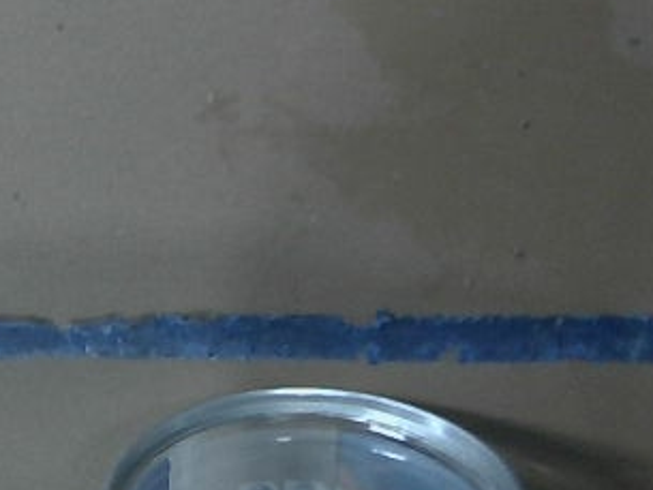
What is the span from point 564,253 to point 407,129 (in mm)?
39

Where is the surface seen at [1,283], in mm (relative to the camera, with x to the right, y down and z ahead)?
(-72, 9, 214)

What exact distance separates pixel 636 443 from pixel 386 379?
0.169 feet

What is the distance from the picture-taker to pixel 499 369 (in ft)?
0.694

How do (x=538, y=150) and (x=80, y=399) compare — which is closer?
(x=538, y=150)

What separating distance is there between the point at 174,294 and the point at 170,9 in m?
0.060

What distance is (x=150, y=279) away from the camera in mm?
211

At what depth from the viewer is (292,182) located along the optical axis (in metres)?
0.202

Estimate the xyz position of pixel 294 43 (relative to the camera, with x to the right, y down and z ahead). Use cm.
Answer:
(-0.6, -3.9, 19.3)

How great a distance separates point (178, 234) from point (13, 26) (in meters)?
0.055

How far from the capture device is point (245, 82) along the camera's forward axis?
0.643 ft

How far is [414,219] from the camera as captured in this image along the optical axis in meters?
0.203

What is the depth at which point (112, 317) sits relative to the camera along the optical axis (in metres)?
0.215

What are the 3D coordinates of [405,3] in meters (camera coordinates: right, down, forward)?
(0.015, -0.046, 0.189)

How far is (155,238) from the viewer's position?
20.8 cm

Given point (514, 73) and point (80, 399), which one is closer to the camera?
point (514, 73)

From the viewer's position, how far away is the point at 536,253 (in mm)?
203

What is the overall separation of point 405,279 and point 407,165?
0.078 feet

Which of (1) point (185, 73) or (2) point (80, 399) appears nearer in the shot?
(1) point (185, 73)

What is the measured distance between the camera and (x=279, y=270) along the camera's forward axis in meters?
0.208

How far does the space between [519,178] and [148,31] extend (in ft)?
0.256
